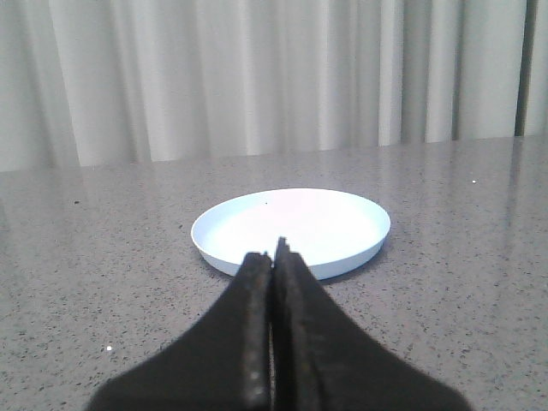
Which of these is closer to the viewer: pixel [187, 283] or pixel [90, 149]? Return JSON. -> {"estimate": "pixel [187, 283]"}
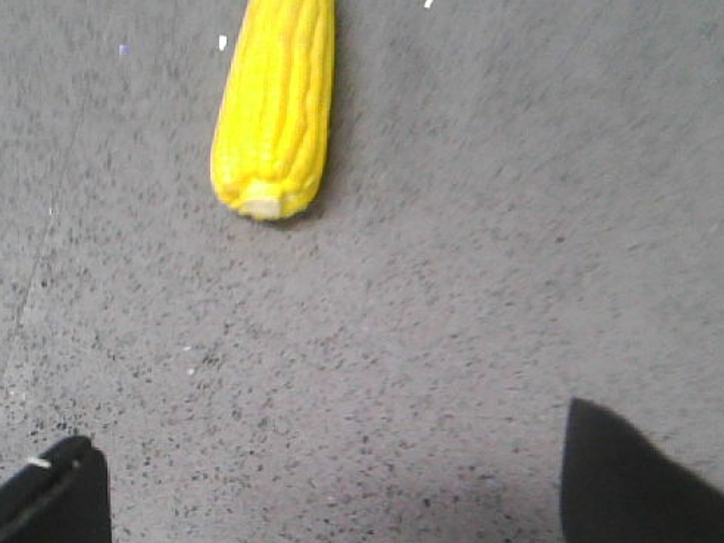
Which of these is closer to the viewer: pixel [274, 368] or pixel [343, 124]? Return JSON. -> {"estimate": "pixel [274, 368]"}
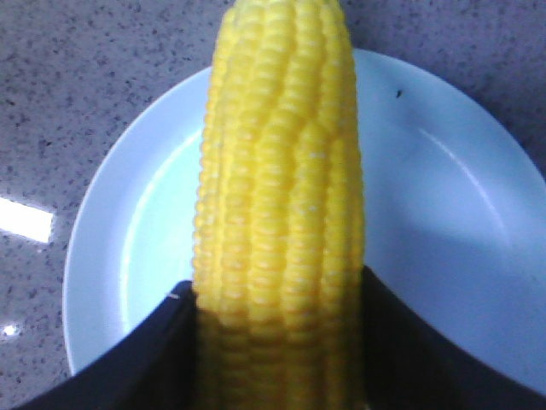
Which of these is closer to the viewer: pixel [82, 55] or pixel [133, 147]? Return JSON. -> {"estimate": "pixel [133, 147]"}
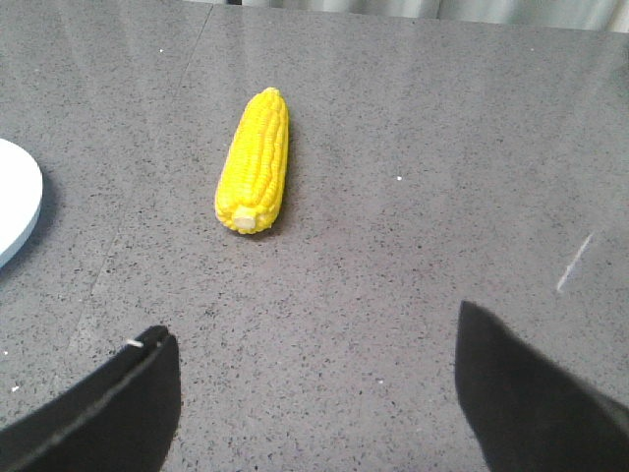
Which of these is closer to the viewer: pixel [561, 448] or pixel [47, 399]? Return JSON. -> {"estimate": "pixel [561, 448]"}
